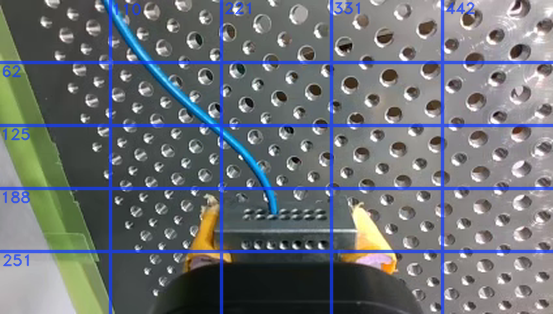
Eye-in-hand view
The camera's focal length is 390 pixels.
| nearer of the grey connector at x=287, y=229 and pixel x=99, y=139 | The grey connector at x=287, y=229 |
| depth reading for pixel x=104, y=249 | 0.299 m |
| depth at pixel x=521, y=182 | 0.211 m |
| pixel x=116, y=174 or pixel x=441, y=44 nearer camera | Pixel x=441, y=44 |
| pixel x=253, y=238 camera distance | 0.112 m |
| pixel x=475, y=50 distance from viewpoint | 0.191 m |
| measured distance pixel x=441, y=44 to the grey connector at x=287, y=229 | 0.137 m |
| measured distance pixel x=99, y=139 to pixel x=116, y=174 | 0.026 m |
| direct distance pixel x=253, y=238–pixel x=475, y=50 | 0.151 m |
